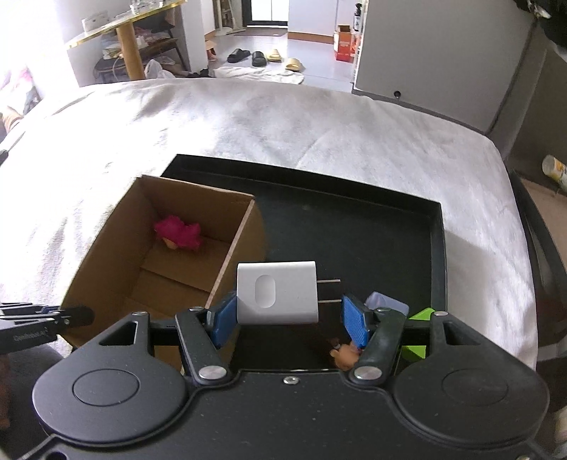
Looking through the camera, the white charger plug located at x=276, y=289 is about 13.2 centimeters away.
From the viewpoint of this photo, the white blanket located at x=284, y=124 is 52.0 centimeters away.
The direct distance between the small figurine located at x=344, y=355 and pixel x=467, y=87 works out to 169.0 centimeters.
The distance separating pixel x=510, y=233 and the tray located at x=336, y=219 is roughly 33.5 centimeters.
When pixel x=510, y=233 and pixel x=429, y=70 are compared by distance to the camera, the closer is pixel x=510, y=233.
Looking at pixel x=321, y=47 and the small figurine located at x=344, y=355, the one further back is pixel x=321, y=47.
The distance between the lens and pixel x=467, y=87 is 114.6 centimeters.
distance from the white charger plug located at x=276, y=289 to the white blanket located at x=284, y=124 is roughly 46.6 centimeters
